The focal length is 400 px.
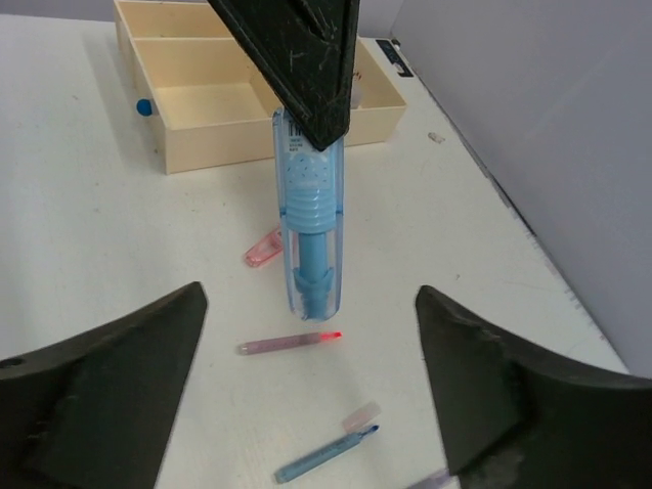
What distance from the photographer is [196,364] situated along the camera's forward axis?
1.201 feet

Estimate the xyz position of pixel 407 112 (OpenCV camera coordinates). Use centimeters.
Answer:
(14.0, -22.7, 68.8)

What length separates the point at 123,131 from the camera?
480mm

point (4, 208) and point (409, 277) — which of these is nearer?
point (4, 208)

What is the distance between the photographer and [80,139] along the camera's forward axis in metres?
0.455

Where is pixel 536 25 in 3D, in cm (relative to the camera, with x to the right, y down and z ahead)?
(31.0, -32.3, 58.7)

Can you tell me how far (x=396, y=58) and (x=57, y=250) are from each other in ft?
2.183

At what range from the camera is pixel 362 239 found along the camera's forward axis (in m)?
0.508

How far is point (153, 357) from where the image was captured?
106 mm

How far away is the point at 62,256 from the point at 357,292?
0.303 meters

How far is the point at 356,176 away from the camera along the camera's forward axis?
565 millimetres

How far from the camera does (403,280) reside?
0.493 m

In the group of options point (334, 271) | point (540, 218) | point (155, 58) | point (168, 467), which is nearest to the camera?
point (334, 271)

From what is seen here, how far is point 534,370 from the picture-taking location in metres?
0.073

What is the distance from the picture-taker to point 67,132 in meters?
0.455

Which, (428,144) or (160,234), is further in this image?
(428,144)

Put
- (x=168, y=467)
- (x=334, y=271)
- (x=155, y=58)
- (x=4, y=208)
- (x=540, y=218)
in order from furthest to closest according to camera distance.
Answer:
(x=540, y=218), (x=155, y=58), (x=4, y=208), (x=168, y=467), (x=334, y=271)

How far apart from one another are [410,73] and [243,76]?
0.345 meters

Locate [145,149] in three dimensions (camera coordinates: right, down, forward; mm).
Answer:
(-214, -112, 476)

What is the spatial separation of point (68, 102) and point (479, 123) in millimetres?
622

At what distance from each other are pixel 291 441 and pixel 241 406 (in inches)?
2.16

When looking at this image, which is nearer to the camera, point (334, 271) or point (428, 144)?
point (334, 271)

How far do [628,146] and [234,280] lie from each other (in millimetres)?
525
